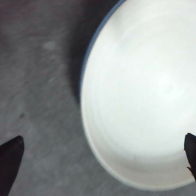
<question>how far do the fingers have to go forward to get to the white plate seen at column 164, row 83</question>
<answer>Approx. 10.9 centimetres</answer>
<question>For the white plate seen at column 164, row 83, what's the left/right correction for the gripper?</question>
<answer>6.0 centimetres to the right</answer>
